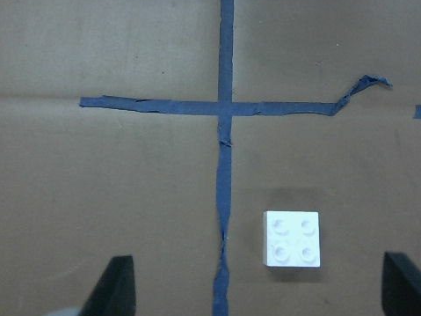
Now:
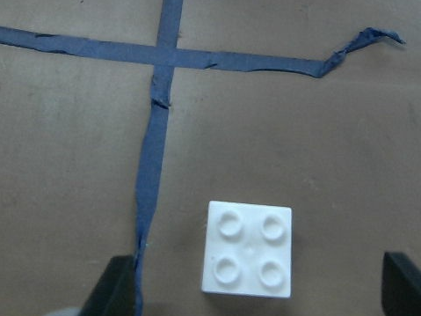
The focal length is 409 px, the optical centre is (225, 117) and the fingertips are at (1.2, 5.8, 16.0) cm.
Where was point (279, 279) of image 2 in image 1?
[313, 257]
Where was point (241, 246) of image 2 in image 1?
[288, 239]
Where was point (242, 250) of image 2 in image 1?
[289, 241]
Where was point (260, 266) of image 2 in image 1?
[301, 250]
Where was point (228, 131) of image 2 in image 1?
[272, 159]
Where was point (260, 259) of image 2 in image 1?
[301, 246]
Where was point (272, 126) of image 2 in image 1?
[301, 153]
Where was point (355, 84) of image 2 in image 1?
[357, 119]
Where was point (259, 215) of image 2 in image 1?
[298, 219]
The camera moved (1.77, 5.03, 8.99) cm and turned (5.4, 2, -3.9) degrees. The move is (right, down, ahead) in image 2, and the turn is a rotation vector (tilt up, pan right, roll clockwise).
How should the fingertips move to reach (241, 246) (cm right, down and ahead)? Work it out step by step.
In image 1: (288, 239)
Lens distortion: small
Without the rotation = (288, 239) rotated by (-5.4, -2, 3.9) degrees = (265, 285)
Shift in y = 285 − 246 = 39 px
Pixels from centre = 285 − 117 = 168 px
Depth = (focal length × move down − pixels from centre × move ahead) / shift = (409 × 5.03 − 168 × 8.99) / 39 = (2057.27 − 1510.32) / 39 = 546.95 / 39 = 14.0 cm
Right of the camera = (x − centre x) × depth / focal length = (241 − 225) × 14.0 / 409 = 0.5 cm
Down from the camera = (y − centre y) × depth / focal length = (246 − 117) × 14.0 / 409 = 4.4 cm
Offset = (right, down, depth) − fingertips = (0.5, 4.4, 14.0) − (1.2, 5.8, 16.0) = (-0.7, -1.4, -2.0) cm
Between the fingers? maybe
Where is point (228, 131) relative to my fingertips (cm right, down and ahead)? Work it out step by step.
In image 1: (272, 159)
Lens distortion: small
Without the rotation = (272, 159) rotated by (-5.4, -2, 3.9) degrees = (254, 201)
Shift in y = 201 − 131 = 70 px
Pixels from centre = 201 − 117 = 84 px
Depth = (focal length × move down − pixels from centre × move ahead) / shift = (409 × 5.03 − 84 × 8.99) / 70 = (2057.27 − 755.16) / 70 = 1302.11 / 70 = 18.6 cm
Right of the camera = (x − centre x) × depth / focal length = (228 − 225) × 18.6 / 409 = 0.1 cm
Down from the camera = (y − centre y) × depth / focal length = (131 − 117) × 18.6 / 409 = 0.6 cm
Offset = (right, down, depth) − fingertips = (0.1, 0.6, 18.6) − (1.2, 5.8, 16.0) = (-1.1, -5.2, 2.6) cm
Between the fingers? no
